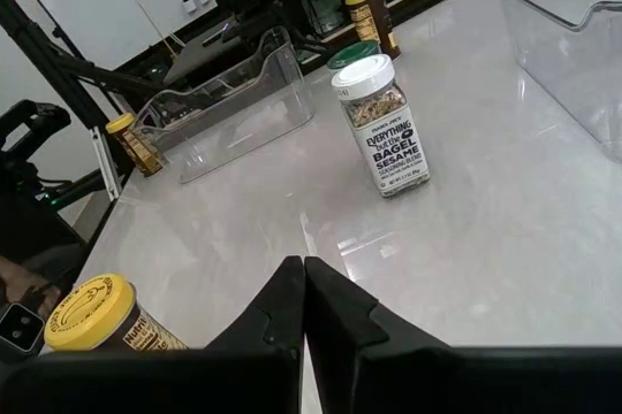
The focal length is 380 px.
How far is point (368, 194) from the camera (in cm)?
33.0
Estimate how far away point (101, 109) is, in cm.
70.6
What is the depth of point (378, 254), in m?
0.27
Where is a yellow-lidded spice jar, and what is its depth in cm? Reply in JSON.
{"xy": [98, 320], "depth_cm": 18.5}
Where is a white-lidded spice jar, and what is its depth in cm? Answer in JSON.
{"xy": [370, 93], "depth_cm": 26.0}
